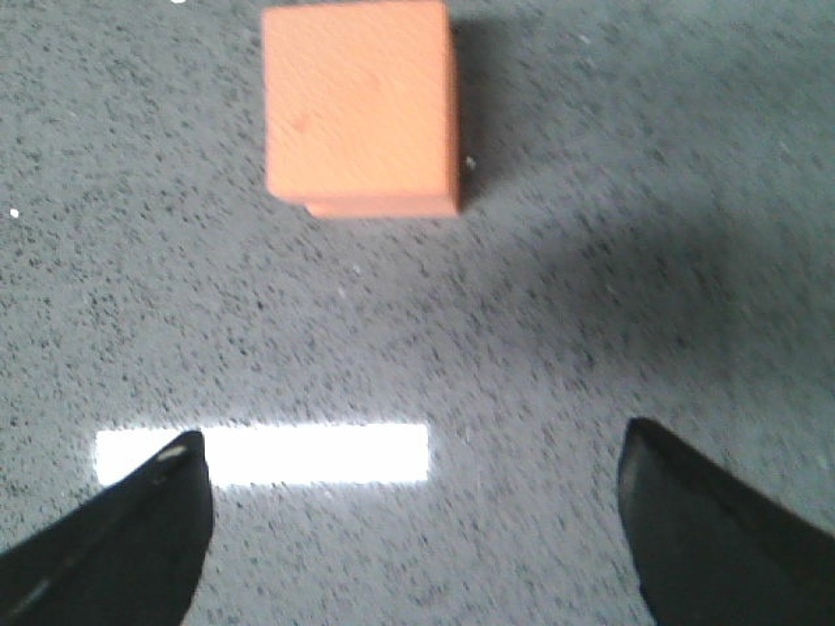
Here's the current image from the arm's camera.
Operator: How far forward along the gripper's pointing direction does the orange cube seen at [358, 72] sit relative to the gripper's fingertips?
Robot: Approximately 12 centimeters.
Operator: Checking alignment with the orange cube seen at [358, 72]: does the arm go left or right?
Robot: Left.
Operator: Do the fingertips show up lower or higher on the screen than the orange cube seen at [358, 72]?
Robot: Lower.
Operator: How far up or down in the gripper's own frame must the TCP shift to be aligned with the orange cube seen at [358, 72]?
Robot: Up: 7 centimeters.
